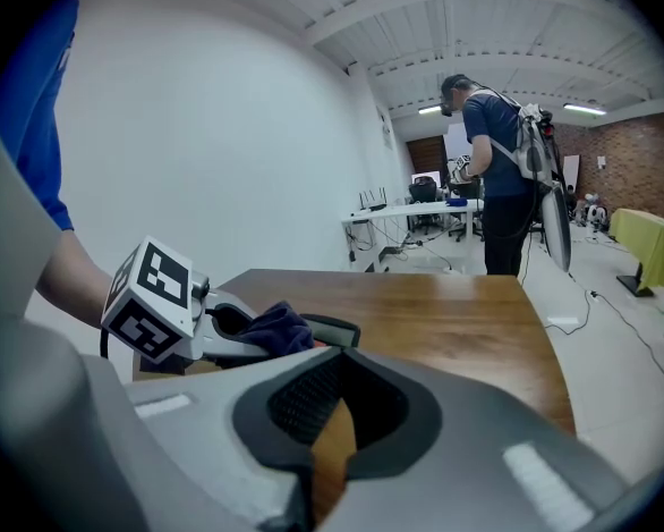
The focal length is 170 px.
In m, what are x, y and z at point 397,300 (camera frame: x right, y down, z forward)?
(0.132, 0.070, 0.331)

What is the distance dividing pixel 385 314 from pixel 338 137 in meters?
1.678

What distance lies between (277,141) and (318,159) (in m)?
0.393

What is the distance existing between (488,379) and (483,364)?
0.072ft

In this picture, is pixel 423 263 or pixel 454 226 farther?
pixel 454 226

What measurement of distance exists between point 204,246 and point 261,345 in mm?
652

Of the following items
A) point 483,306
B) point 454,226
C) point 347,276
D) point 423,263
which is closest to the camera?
point 483,306

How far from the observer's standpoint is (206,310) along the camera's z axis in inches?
7.18

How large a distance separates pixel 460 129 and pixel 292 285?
4786 millimetres

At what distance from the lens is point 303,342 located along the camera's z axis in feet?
0.668

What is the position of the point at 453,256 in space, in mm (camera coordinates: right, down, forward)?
(1435, -105, 1749)

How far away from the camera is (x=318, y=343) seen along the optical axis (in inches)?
9.49

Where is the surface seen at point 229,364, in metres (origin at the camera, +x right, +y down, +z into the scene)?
(-0.121, 0.115, 0.171)

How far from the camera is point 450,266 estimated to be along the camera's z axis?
5.295ft

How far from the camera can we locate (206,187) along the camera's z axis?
2.048 feet

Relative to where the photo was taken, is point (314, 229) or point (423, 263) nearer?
point (314, 229)

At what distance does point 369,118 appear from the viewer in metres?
1.684

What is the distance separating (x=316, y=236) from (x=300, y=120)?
86.6cm

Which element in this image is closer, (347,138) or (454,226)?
(347,138)

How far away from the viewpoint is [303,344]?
204 mm

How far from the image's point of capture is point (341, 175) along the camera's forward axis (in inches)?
56.58

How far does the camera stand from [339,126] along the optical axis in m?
1.392

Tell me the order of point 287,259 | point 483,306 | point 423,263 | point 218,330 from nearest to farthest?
point 218,330 < point 483,306 < point 287,259 < point 423,263
